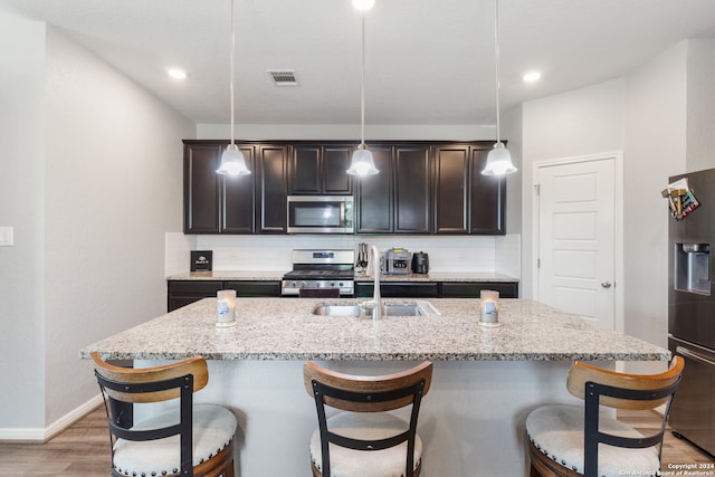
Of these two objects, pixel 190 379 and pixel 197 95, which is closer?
pixel 190 379

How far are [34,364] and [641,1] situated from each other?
435 cm

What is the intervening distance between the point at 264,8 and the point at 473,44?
1.43m

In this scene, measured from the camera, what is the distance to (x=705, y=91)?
2355 millimetres

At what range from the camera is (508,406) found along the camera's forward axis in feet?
4.99

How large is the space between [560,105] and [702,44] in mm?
957

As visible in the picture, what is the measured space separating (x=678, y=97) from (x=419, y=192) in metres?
2.14

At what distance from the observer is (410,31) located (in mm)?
2246

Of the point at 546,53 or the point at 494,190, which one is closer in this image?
the point at 546,53

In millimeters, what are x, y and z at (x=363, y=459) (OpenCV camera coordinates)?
(20, 732, 1111)

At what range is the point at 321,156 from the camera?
373cm

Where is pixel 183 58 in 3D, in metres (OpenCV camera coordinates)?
(-1.34, -1.39, 2.60)

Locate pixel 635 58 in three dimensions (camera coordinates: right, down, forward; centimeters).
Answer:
(214, -138, 258)

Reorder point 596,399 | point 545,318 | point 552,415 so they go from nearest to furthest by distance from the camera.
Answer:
point 596,399 → point 552,415 → point 545,318

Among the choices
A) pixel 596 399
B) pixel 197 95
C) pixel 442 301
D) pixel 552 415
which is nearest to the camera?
pixel 596 399

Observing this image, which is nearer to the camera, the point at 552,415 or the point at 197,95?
the point at 552,415

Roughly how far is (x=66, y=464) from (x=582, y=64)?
4.42m

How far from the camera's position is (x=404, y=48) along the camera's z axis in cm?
244

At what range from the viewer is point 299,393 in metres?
1.52

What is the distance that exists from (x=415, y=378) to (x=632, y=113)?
123 inches

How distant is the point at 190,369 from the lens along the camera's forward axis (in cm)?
111

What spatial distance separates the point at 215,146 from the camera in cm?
378

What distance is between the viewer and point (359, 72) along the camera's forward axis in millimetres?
2779
